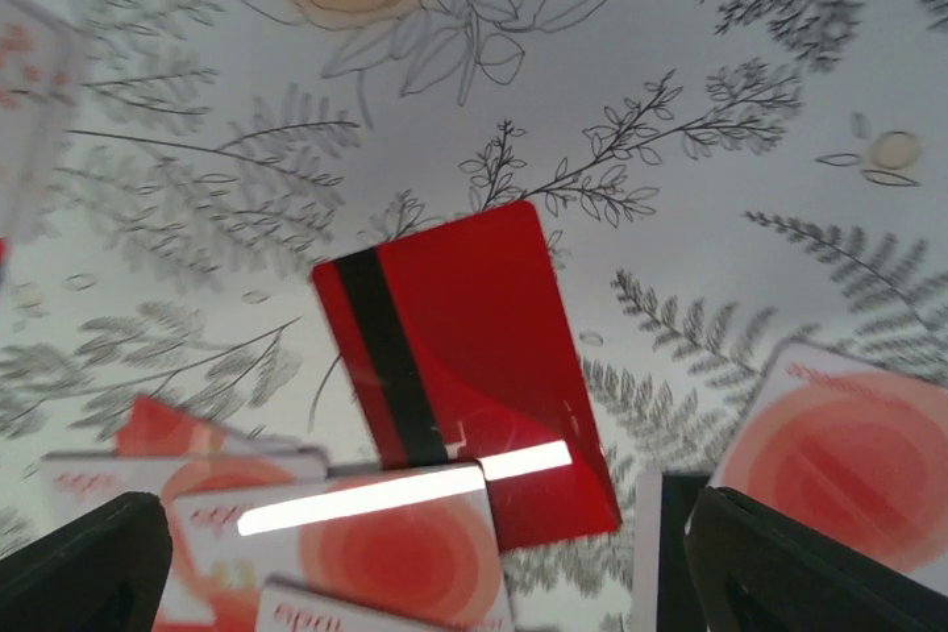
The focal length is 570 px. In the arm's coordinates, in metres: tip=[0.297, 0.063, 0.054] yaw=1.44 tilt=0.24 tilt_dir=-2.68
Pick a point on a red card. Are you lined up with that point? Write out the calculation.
Red card: pixel (441, 299)
Where the gripper would land: (460, 416)
Gap right in the picture: about -0.004 m
Gap up in the picture: about 0.030 m
Picture right, in the arm's axes = (cos(yaw), sin(yaw)) = (cos(1.44), sin(1.44)) = (0.130, 0.991)
Picture up, in the arm's axes = (-sin(yaw), cos(yaw)) = (-0.991, 0.130)
Move = gap right * picture right + gap up * picture up = -0.004 * (0.130, 0.991) + 0.030 * (-0.991, 0.130) = (-0.030, 0.000) m
Target = tip + move = (0.297, 0.063) + (-0.030, 0.000) = (0.267, 0.063) m
Length of the move = sqrt((-0.030)^2 + 0.000^2) = 0.030 m
Lined up (within 0.02 m)? 0.030 >= 0.02, so no
